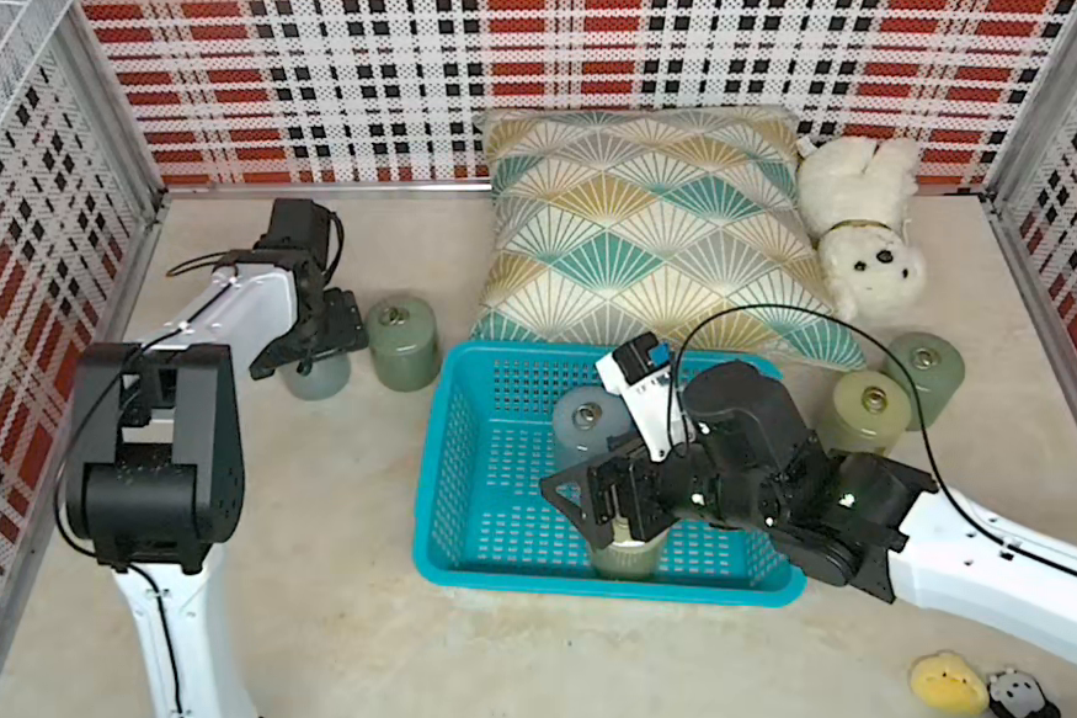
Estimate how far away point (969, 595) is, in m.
0.517
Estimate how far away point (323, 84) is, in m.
1.168
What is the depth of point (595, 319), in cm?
95.1
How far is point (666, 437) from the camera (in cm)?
65.6
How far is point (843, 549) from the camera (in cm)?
56.0
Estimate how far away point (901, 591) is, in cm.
55.0
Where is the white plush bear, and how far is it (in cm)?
(857, 198), 110.3 cm
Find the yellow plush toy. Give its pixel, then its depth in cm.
(944, 677), 81.1 cm
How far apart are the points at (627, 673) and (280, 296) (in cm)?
47.0
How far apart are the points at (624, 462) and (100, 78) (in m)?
0.839
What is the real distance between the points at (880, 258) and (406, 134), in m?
0.637
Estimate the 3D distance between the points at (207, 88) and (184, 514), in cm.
75.4
